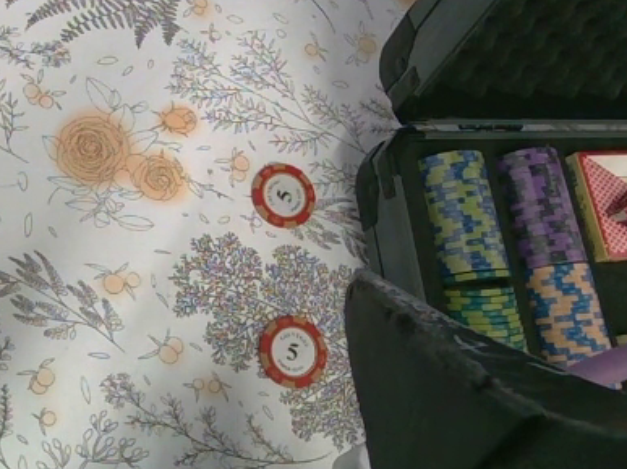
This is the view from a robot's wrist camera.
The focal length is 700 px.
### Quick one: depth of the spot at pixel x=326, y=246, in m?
Close to 0.426 m.

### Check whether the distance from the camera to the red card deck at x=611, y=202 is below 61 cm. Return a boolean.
true

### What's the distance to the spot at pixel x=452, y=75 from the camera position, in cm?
That's 36.4 cm.

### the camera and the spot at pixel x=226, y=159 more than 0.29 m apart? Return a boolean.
true

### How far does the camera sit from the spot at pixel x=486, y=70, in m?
Its depth is about 0.370 m.

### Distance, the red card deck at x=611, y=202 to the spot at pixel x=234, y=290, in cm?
Looks like 22.7 cm.

